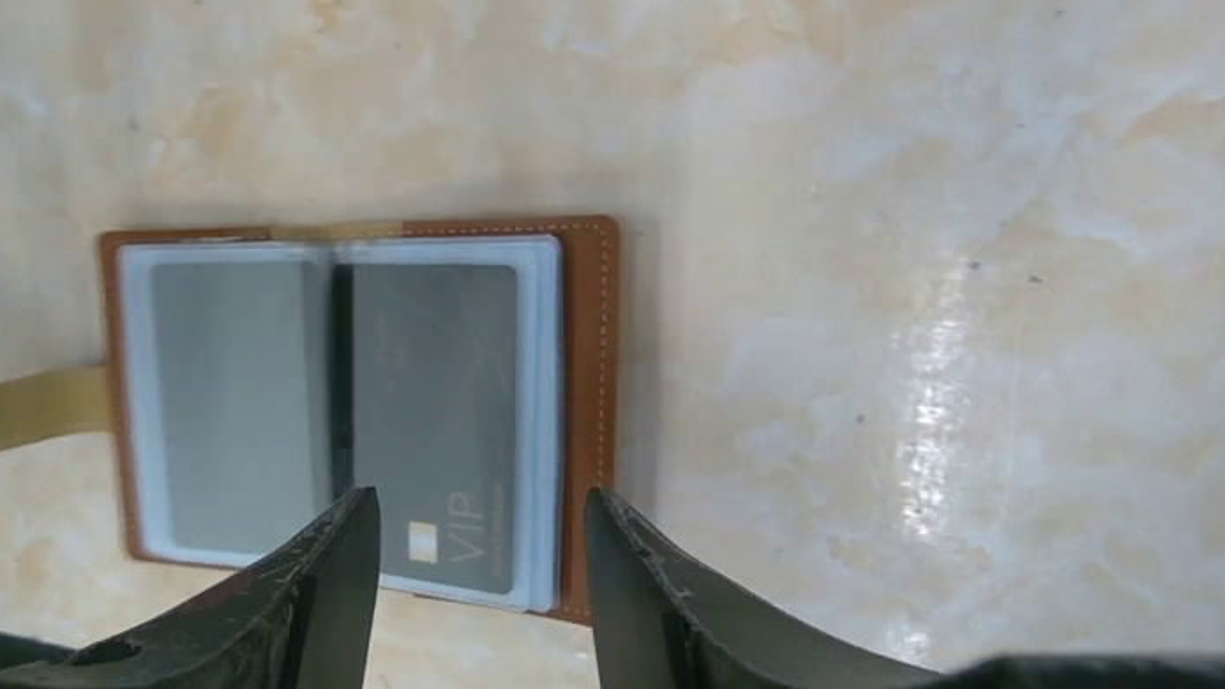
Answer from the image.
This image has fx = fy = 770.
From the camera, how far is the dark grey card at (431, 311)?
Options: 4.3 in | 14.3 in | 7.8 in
7.8 in
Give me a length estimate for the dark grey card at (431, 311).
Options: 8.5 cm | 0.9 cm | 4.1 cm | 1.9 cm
8.5 cm
